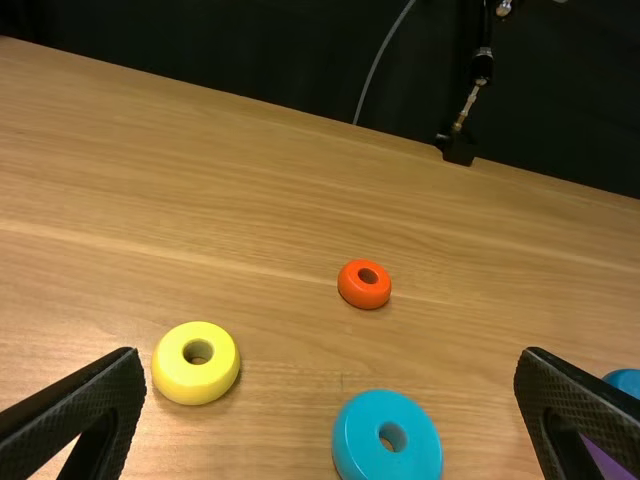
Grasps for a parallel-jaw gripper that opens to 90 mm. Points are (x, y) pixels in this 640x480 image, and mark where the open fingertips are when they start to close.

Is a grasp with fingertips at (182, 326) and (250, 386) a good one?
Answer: Yes

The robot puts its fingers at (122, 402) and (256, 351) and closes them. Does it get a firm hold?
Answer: Yes

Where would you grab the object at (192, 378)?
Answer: [[132, 369], [255, 372]]

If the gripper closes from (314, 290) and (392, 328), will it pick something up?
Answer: No

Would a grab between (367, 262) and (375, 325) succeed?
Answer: Yes

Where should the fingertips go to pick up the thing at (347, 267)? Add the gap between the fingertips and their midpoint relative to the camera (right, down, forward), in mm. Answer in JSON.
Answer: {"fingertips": [[326, 272], [399, 307]], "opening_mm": 65, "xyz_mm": [31, 42, 317]}

